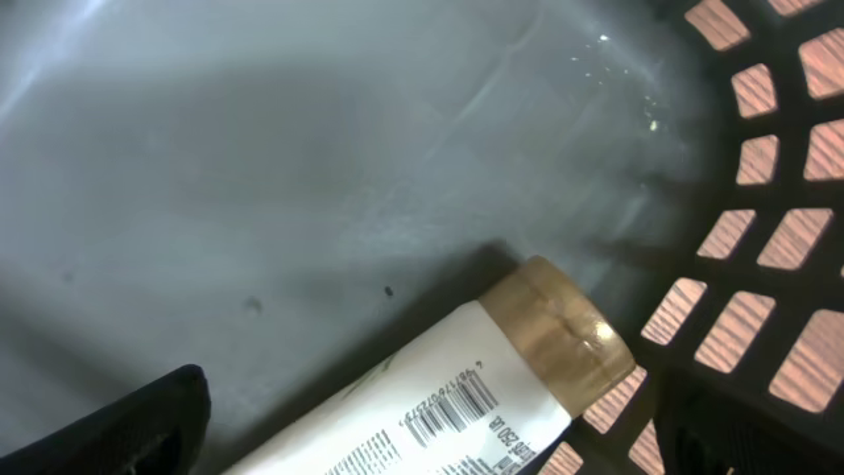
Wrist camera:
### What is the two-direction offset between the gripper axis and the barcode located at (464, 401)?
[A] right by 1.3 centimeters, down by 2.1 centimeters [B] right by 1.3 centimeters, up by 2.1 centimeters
A

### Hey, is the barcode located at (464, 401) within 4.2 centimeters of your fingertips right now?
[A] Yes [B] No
A

